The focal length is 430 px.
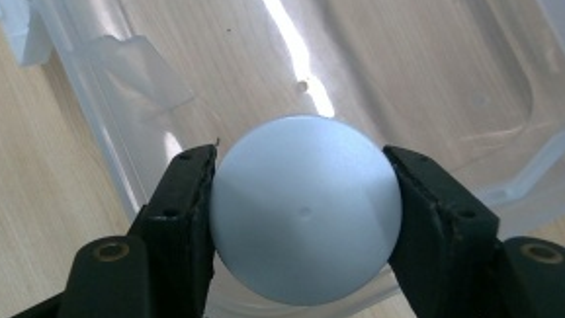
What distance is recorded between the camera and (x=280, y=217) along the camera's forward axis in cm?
8.2

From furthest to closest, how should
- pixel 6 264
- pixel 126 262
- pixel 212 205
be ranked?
pixel 6 264, pixel 212 205, pixel 126 262

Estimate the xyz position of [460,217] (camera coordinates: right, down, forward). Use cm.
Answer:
(2.9, 0.9, 7.0)

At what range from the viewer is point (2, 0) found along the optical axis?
16.2 cm

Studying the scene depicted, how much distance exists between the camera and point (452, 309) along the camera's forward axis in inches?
2.91

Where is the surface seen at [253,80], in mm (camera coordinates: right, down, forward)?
(-16, -41, 220)

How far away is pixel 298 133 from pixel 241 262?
2.8 cm

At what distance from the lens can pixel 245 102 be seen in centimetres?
21.9

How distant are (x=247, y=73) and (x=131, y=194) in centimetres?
8.5

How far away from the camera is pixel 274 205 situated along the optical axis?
0.082 meters

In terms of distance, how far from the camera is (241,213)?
0.272ft

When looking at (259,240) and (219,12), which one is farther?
(219,12)

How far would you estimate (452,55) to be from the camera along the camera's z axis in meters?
0.224

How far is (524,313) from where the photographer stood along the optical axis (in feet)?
0.190

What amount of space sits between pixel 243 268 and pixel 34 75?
0.641ft

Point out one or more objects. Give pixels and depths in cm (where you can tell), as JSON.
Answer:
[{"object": "white ball", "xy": [304, 209], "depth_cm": 8.2}, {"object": "clear bin", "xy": [141, 166]}]

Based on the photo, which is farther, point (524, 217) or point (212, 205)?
point (524, 217)

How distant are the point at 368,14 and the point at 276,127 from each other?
0.527ft
